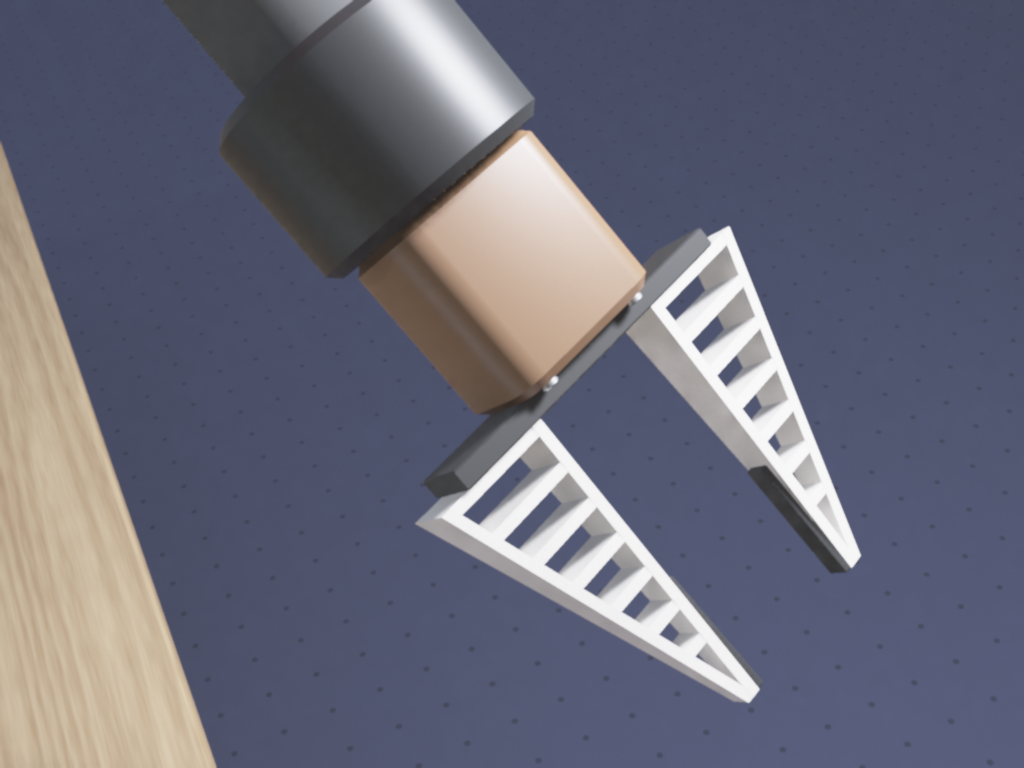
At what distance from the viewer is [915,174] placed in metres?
1.949

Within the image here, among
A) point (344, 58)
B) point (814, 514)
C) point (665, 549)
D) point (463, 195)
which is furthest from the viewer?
point (665, 549)

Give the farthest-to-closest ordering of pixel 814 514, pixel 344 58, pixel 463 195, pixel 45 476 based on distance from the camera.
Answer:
pixel 45 476 → pixel 814 514 → pixel 463 195 → pixel 344 58

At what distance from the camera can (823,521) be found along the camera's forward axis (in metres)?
0.339

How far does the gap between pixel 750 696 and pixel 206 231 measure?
71.36 inches

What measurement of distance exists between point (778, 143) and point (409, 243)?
1876 millimetres

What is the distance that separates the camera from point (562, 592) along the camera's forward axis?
0.990ft

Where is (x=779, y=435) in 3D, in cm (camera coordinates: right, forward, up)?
(7.6, 34.9, -1.5)

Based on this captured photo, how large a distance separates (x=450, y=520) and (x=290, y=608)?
1.112 m

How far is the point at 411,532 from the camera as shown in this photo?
1.430 metres

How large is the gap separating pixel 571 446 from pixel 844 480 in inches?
12.90

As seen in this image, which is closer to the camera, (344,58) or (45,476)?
(344,58)

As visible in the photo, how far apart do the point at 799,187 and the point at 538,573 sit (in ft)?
5.740

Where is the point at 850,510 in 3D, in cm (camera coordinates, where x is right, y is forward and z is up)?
(38.3, 139.4, -14.3)

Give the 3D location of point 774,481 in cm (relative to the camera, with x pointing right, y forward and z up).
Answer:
(7.2, 33.6, -2.7)

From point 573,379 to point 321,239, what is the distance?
7.1 centimetres

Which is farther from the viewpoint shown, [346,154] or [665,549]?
[665,549]

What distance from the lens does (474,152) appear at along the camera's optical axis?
281 mm

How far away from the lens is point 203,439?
1597 millimetres

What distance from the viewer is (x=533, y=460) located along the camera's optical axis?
0.315 m

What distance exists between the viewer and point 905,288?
1714 millimetres

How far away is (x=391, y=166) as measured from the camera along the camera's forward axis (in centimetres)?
27.7

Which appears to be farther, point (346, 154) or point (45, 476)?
point (45, 476)
